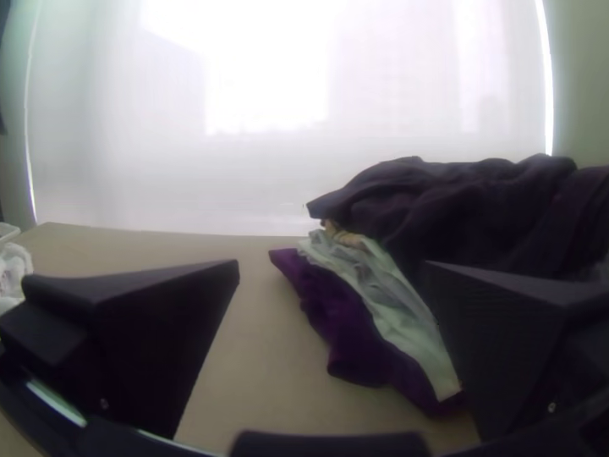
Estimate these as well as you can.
Check whether the distance from the camera to pixel (185, 197) exceeds 39 cm. Reply YES or NO.
YES
Determine whether pixel (483, 57) or pixel (425, 269) is closer to the camera.
pixel (425, 269)
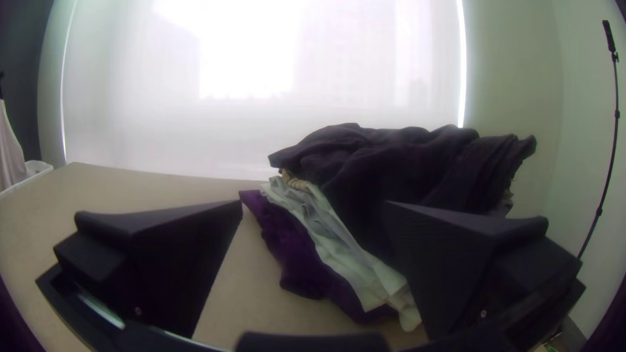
Check whether the distance from the camera to pixel (301, 248) exceeds 40 cm. Reply YES or NO.
NO
Determine whether pixel (307, 180) or pixel (226, 27) is closer to the camera.
pixel (307, 180)
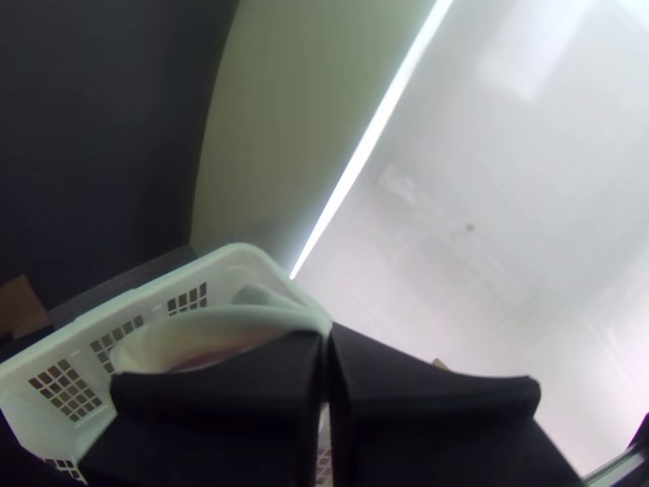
Check whether the distance from the camera to pixel (389, 331) exceeds 50 cm. Reply YES or NO.
YES
Determine whether pixel (56, 267) or pixel (482, 44) is closer to the camera.
pixel (482, 44)
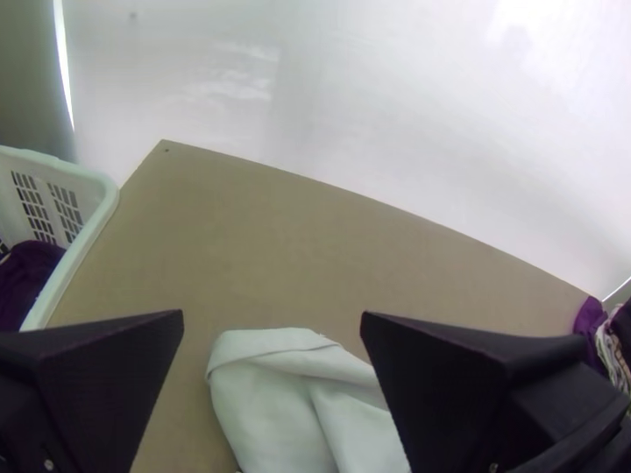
Check whether the distance from the camera to pixel (130, 452) exceeds 10 cm. Reply YES or NO.
NO
